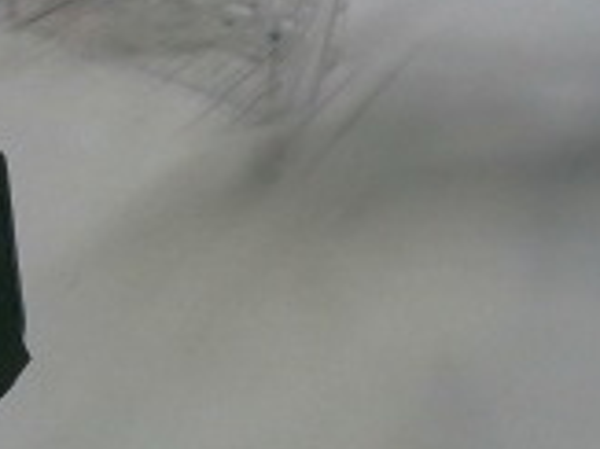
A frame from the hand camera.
Q1. Please give distance of the spot at pixel (347,432) from the spot at pixel (248,211). Measure in mm. Reply in plain English.
A1. ~107 millimetres

Q2. Please give distance of the spot at pixel (484,34) from the spot at pixel (259,255). Measure in mm. Reply in plain English.
A2. ~240 millimetres

Q3. Please give distance of the spot at pixel (425,340) from the spot at pixel (244,344). Measure in mm. Reply in plain English.
A3. ~61 millimetres

Q4. Range to the spot at pixel (244,344)? Measure in mm. Reply in plain English.
A4. It's roughly 269 millimetres from the lens.

Q5. Camera distance of the spot at pixel (476,20)? Measure in mm. Reply in plain English.
A5. The camera is 478 millimetres from the spot at pixel (476,20).

Q6. Please report the distance between the lens and the spot at pixel (259,255). Measure in mm. Reply in plain English.
A6. Estimated at 301 millimetres.

Q7. Tell me which of the spot at pixel (248,211) and the spot at pixel (347,432) is more distant from the lens. Reply in plain English.
A7. The spot at pixel (248,211) is the farther one.

